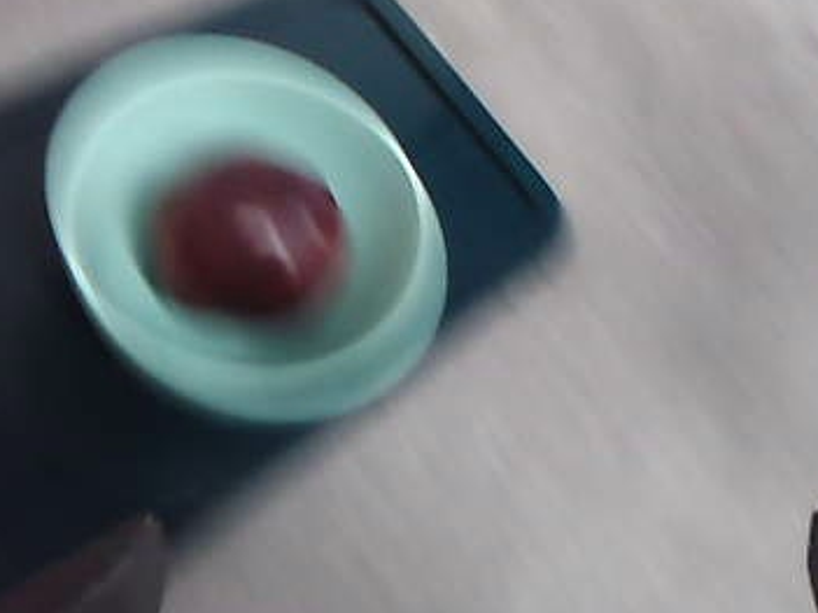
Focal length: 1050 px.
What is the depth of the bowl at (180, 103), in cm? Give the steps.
True span ≈ 12.1 cm
Edges: (85, 307), (400, 150)
Apparent span = √((400 − 85)² + (307 − 150)²) = 352 px
Depth = focal length × true span ÷ apparent span = 1050 × 12.1 ÷ 352 = 36.1 cm
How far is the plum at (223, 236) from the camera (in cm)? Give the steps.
True span ≈ 6.4 cm
Edges: (154, 236), (346, 236)
Apparent span = 346 − 154 = 192 px
Depth = focal length × true span ÷ apparent span = 1050 × 6.4 ÷ 192 = 35.0 cm
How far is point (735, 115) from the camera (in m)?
0.541
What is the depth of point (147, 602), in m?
0.118
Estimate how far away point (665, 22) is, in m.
0.550
